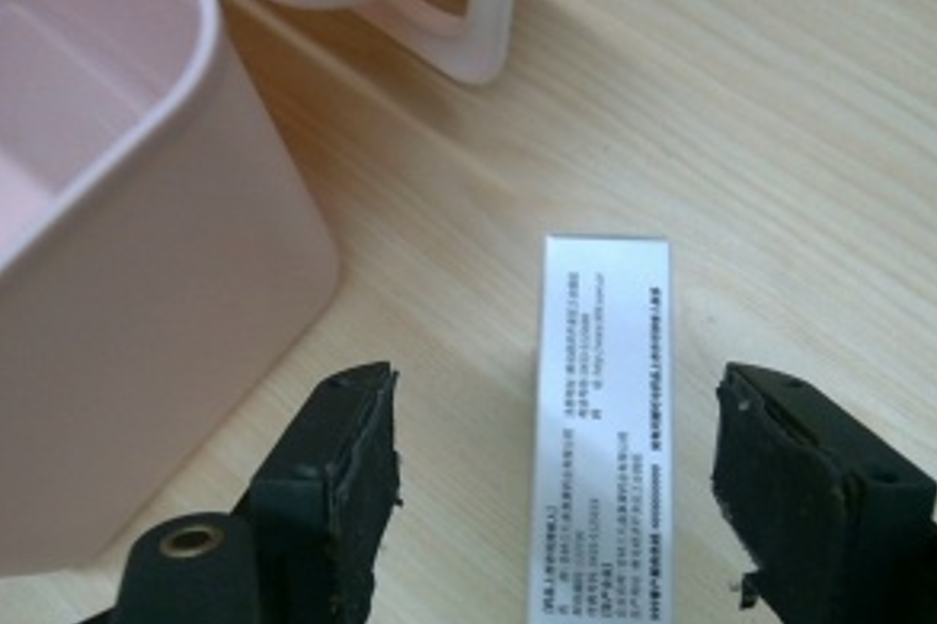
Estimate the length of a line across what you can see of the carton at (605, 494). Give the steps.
Actual size ≈ 2.9 cm
Opposite edges: (532, 494), (673, 494)
Size in the image = 673 - 532 = 141 px
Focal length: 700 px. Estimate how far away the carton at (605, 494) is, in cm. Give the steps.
Depth = focal length × actual size / size in the image = 700 × 2.9 / 141 = 14.4 cm
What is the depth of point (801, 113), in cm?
26.7
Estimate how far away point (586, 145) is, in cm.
26.6
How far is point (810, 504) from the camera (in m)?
0.08
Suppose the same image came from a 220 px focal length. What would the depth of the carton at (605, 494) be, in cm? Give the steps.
Depth = focal length × actual size / size in the image = 220 × 2.9 / 141 = 4.5 cm
